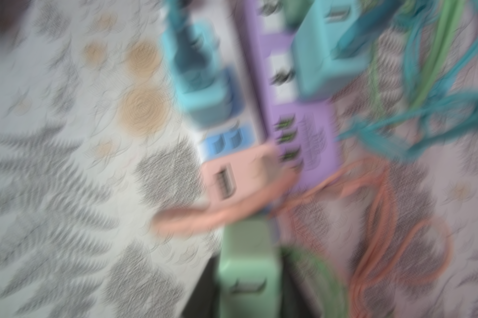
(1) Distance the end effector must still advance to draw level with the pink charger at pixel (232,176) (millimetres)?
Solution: 35mm
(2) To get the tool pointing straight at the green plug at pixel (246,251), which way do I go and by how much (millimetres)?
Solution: right by 0mm; up by 19mm
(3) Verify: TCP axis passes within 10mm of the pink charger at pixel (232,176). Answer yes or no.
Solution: no
